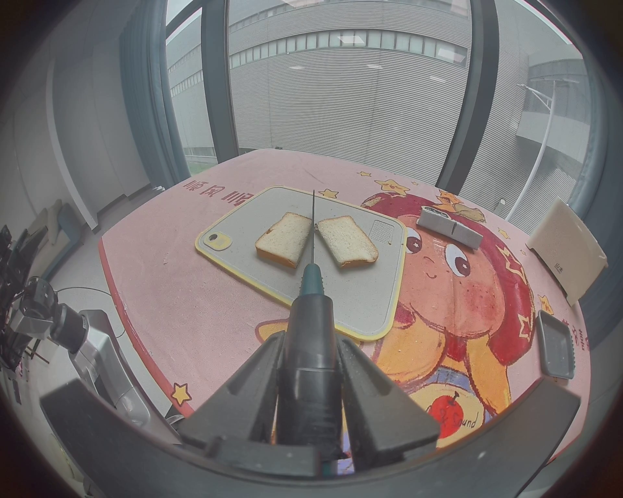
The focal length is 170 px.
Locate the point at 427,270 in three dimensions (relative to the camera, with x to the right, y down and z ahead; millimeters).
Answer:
(145, 27, 185)

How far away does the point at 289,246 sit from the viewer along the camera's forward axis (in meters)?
0.185

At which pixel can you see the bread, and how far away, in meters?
[285, 238], 0.194 meters

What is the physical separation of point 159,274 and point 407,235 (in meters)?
0.342

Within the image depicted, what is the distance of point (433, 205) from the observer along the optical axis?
0.309 meters

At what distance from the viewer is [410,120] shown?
58.4 centimetres

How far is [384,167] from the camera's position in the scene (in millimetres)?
794

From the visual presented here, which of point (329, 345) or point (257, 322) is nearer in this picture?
point (329, 345)

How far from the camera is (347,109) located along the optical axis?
68.6 centimetres

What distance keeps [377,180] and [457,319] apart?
0.333 m

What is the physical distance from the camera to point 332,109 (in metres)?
0.716

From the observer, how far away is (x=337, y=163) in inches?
17.43

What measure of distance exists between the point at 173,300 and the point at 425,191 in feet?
1.684

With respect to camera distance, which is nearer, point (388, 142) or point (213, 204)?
point (213, 204)

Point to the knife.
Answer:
(310, 285)

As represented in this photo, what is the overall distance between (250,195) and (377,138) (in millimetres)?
759

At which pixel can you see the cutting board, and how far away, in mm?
(362, 294), 158 mm

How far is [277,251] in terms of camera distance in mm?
179

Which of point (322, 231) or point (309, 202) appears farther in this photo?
point (309, 202)

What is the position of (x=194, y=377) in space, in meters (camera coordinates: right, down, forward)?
(-0.094, 0.104, 0.098)
